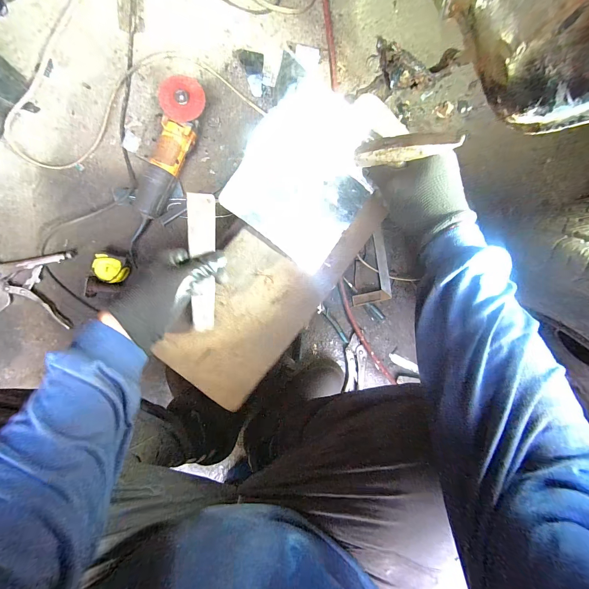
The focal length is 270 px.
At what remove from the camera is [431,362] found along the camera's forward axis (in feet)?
0.950

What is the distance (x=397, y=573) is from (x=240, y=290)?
0.378 m

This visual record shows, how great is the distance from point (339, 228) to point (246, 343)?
0.215 metres

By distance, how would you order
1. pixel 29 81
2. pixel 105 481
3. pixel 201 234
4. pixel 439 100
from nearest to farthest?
1. pixel 105 481
2. pixel 201 234
3. pixel 29 81
4. pixel 439 100

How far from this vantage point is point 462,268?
268mm

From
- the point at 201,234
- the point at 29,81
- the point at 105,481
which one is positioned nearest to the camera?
the point at 105,481

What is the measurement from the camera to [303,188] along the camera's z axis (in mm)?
391

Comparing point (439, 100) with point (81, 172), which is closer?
point (81, 172)

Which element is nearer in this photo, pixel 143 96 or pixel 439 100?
pixel 143 96

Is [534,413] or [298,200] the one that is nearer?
[534,413]

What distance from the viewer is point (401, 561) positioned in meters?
0.299

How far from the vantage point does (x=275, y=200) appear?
1.261 ft

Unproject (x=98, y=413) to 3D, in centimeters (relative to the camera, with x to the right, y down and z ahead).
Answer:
(-18.8, 11.4, 26.1)

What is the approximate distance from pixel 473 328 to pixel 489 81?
0.272 m

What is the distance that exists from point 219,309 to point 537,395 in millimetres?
350

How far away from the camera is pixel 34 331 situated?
620 millimetres

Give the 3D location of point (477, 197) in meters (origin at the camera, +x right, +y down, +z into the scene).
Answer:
(0.517, -0.275, 0.773)

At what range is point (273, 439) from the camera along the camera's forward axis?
1.822ft

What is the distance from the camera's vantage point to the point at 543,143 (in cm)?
72.0

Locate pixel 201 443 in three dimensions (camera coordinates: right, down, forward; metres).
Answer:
(-0.181, 0.290, 0.531)

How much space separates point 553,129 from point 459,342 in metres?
0.259

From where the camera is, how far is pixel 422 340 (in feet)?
0.988

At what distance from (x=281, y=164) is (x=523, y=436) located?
394mm
